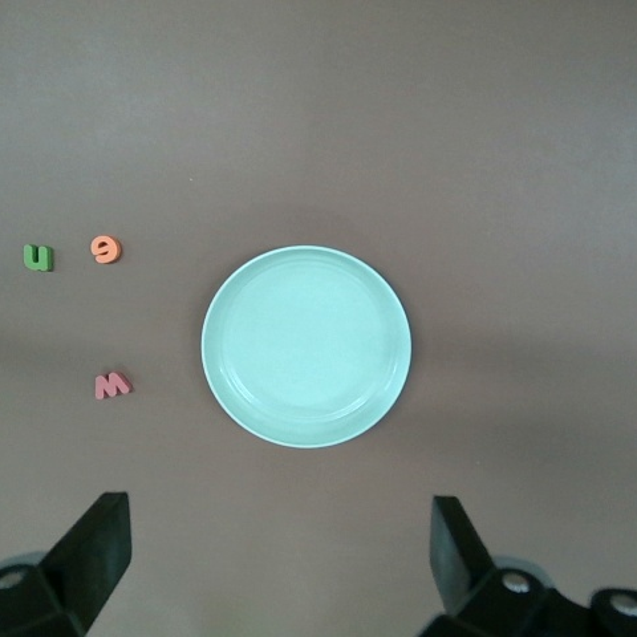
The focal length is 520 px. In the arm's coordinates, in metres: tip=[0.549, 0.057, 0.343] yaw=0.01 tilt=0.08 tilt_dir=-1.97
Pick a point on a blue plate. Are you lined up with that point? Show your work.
Blue plate: pixel (305, 339)
Going straight down, the gripper lands at: (316, 314)
Offset right in the image ≈ -0.010 m
Offset up in the image ≈ -0.024 m
Image right, in the arm's axes = (cos(yaw), sin(yaw)) = (cos(0.01), sin(0.01)) = (1.000, 0.010)
Image up, in the arm's axes = (-sin(yaw), cos(yaw)) = (-0.010, 1.000)
Move = offset right × image right + offset up × image up = -0.010 × (1.000, 0.010) + (-0.024) × (-0.010, 1.000) = (-0.010, -0.024) m
New position = tip + move = (0.549, 0.057) + (-0.010, -0.024) = (0.539, 0.033) m
Length of the move = √((-0.010)² + (-0.024)²) = 0.026 m
Lined up (within 0.02 m)? 0.026 ≥ 0.02, so no
